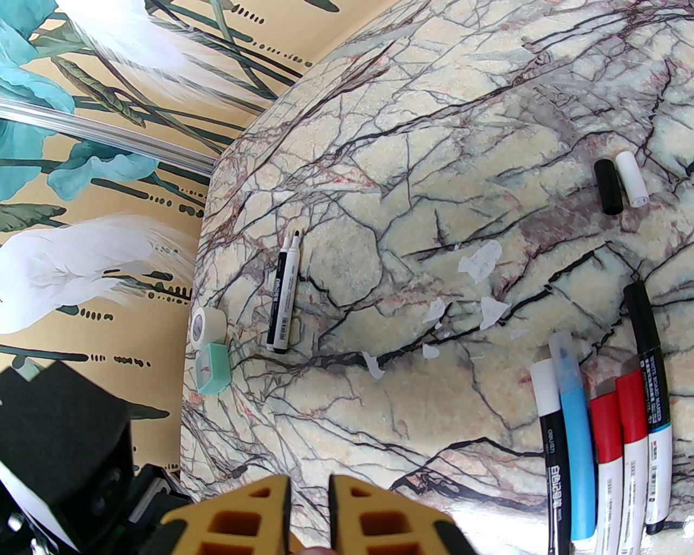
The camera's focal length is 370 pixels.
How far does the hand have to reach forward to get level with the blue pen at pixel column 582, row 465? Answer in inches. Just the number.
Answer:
0.5
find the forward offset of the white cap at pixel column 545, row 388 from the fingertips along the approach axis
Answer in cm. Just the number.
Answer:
6.1
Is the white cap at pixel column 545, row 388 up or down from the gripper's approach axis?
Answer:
down
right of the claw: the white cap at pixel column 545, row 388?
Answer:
yes
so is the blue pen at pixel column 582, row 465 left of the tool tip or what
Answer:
no
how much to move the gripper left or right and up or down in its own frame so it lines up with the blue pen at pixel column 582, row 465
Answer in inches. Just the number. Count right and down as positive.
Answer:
5.5, 2.4
